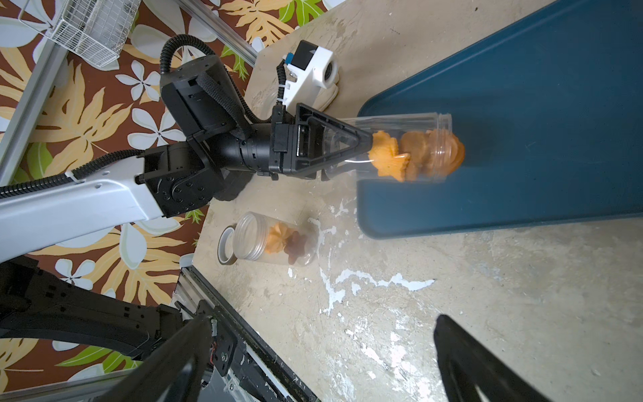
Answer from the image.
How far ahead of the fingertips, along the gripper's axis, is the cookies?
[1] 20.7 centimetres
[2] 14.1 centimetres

[2]

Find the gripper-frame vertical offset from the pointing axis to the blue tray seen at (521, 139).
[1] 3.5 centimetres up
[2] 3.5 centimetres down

[1]

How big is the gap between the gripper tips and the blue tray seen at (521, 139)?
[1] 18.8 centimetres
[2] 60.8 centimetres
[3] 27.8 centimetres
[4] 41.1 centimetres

[3]

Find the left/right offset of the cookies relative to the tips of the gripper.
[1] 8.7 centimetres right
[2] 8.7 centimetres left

[1]

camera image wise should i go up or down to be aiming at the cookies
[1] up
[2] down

[1]

